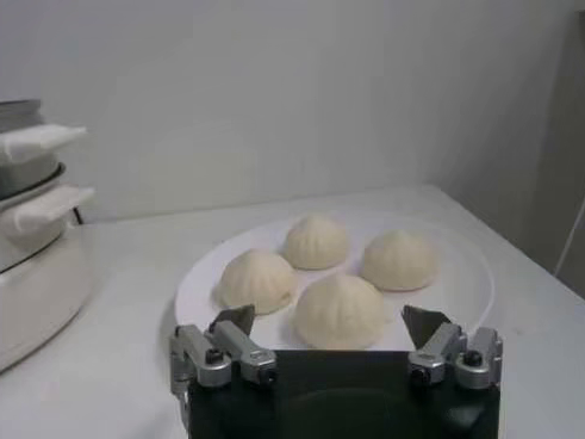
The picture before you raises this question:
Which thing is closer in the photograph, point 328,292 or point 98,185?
point 328,292

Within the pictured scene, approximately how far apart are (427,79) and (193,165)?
418mm

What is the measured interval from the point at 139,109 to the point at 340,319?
1.658 ft

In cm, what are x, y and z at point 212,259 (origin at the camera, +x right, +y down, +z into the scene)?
(-9.0, 4.6, 45.4)

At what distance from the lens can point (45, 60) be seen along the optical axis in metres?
0.622

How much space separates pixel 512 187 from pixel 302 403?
0.745 metres

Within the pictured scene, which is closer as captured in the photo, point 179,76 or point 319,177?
point 179,76

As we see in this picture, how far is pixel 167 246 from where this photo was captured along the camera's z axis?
22.62 inches

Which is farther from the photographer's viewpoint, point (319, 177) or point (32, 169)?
point (319, 177)

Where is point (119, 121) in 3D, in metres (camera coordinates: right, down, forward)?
(-0.279, -0.159, 0.654)

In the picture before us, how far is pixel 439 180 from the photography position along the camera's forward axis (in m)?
0.720

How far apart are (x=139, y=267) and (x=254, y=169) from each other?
0.263 m

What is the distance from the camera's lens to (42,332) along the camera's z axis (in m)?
0.370

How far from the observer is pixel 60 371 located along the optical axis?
347 mm

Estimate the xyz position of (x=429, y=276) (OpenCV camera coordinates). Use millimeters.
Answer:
(137, 57, 389)

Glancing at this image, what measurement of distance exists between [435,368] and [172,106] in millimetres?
609

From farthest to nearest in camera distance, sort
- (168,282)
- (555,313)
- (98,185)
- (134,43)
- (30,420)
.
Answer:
(98,185) > (134,43) > (168,282) > (555,313) > (30,420)

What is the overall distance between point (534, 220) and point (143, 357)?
755 millimetres

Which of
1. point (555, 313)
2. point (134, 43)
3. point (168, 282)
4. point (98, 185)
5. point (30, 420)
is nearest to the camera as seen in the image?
point (30, 420)

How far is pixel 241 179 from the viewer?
70.0 cm

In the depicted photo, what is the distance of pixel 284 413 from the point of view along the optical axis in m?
0.128

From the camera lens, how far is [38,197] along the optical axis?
1.188 feet

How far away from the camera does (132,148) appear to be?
0.672m
